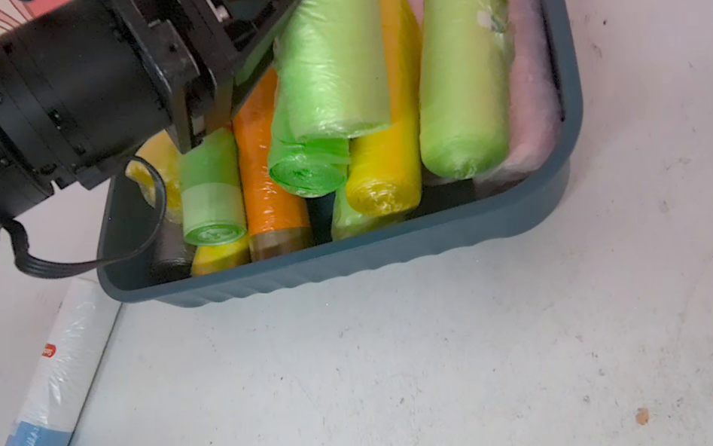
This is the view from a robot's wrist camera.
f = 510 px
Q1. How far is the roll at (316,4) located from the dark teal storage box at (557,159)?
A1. 13.4 cm.

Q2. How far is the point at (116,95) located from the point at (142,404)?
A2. 28.6 cm.

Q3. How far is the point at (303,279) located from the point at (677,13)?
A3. 29.2 cm.

